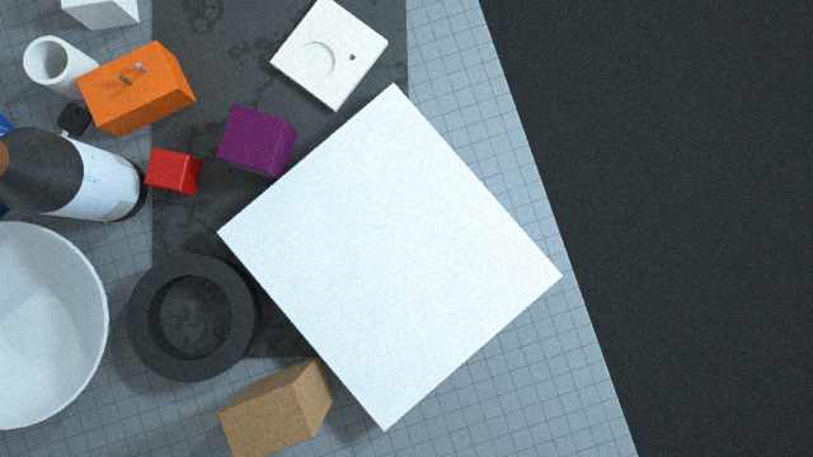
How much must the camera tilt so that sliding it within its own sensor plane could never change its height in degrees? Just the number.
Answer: 3
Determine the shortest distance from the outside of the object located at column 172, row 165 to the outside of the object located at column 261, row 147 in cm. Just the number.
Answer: 3
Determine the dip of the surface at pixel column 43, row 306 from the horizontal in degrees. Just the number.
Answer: 0
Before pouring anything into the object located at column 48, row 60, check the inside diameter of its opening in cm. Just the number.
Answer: 4
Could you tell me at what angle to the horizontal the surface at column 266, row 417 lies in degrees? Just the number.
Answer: 0
